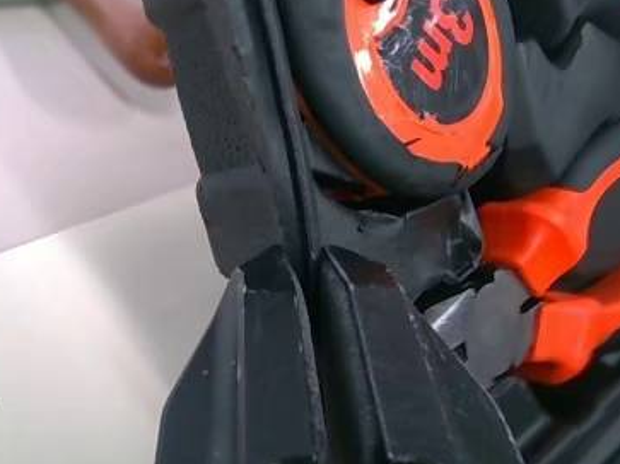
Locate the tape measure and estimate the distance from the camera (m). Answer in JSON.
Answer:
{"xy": [421, 21], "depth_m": 0.116}

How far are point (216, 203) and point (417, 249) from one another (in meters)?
0.038

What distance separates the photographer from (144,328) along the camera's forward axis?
18.3cm

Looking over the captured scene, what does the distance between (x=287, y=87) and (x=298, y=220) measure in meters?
0.019

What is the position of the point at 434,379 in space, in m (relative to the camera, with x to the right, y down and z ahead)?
(0.013, 0.015, 0.070)

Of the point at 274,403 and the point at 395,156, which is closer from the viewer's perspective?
the point at 274,403

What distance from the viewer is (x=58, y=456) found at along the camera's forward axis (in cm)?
15.1

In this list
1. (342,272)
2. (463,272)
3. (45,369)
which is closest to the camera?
(342,272)

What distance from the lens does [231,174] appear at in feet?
0.341

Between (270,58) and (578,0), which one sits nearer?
(270,58)

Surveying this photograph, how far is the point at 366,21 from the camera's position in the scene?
0.349 ft

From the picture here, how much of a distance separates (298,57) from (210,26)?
0.013m

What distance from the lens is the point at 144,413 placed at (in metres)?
0.163

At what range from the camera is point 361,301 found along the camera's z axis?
0.264ft

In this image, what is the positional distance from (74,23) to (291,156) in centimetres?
29.8

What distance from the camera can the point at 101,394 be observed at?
165 millimetres

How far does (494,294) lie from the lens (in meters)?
0.135

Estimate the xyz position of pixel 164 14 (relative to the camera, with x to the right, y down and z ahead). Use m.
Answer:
(-0.022, -0.034, 0.103)
